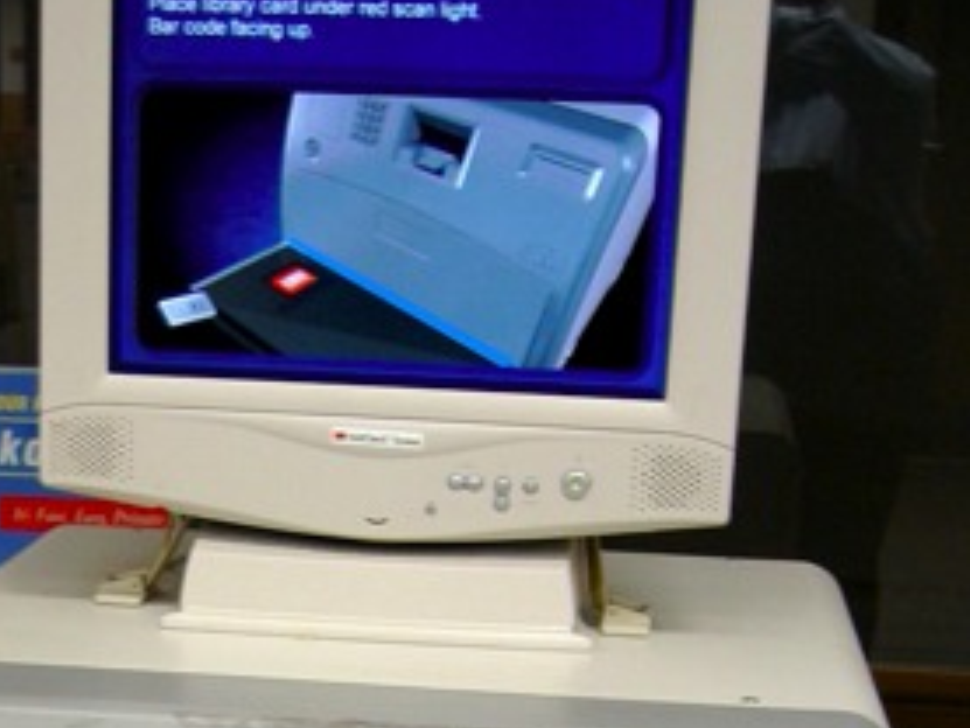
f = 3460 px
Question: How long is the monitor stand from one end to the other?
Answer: 0.22 metres

